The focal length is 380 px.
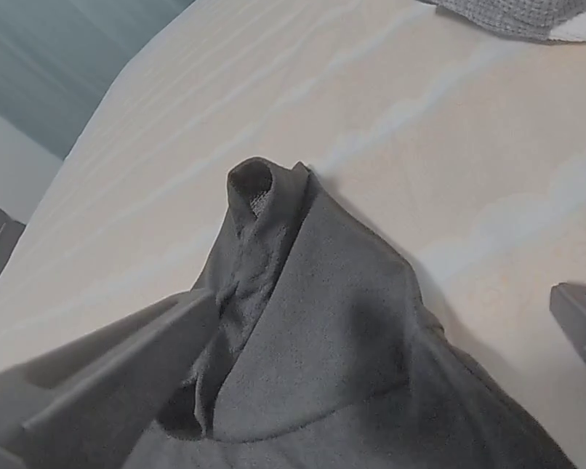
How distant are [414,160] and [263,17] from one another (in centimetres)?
34.3

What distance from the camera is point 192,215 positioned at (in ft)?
0.857

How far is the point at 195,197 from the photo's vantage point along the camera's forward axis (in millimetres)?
272

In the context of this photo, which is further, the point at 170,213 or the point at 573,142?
the point at 170,213

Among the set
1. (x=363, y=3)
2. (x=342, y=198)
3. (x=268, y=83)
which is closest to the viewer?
(x=342, y=198)

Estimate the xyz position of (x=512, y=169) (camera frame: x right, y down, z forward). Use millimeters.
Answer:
(73, -18, 112)

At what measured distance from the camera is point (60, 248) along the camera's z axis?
500mm

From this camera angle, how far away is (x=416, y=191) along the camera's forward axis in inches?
5.46

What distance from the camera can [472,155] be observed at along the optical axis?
0.126 meters

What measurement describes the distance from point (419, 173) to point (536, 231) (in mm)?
54

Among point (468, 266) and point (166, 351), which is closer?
point (166, 351)

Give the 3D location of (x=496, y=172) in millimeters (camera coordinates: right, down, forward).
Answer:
(69, -18, 116)

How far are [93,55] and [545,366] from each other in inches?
78.83

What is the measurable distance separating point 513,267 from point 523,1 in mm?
97

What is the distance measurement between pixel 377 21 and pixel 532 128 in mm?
150

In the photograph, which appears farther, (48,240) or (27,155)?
(27,155)

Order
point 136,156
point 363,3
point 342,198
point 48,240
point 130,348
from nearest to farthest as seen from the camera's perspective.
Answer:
point 130,348 → point 342,198 → point 363,3 → point 136,156 → point 48,240

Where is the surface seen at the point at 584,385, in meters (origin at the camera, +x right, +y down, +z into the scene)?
(0.068, 0.043, 0.078)

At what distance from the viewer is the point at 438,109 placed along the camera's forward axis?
146mm

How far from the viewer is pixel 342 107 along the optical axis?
19.7cm

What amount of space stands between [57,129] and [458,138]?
8.296ft

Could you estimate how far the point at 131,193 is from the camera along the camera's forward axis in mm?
383

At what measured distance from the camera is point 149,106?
21.58 inches
